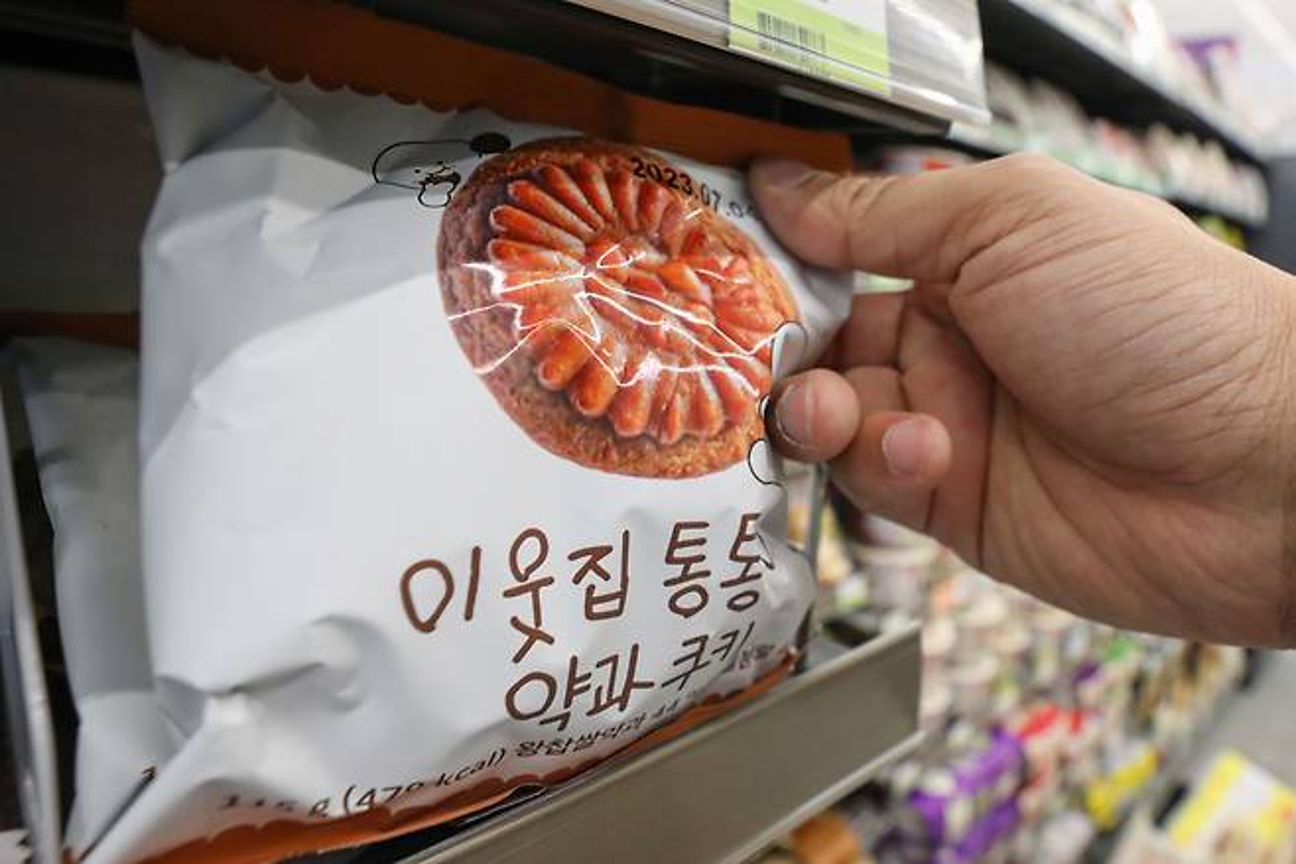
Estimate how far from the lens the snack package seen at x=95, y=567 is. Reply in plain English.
The distance between the camera and the snack package seen at x=95, y=567 comes out to 0.255 m.
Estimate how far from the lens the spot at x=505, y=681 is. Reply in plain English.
The distance between the camera and the spot at x=505, y=681 comes out to 0.253 m.
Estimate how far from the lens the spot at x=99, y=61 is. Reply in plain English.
The distance between the camera and the spot at x=99, y=61 comes out to 0.357 m.
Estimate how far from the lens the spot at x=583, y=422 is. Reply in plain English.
The distance between the camera and the spot at x=583, y=422 comes out to 0.276 m.
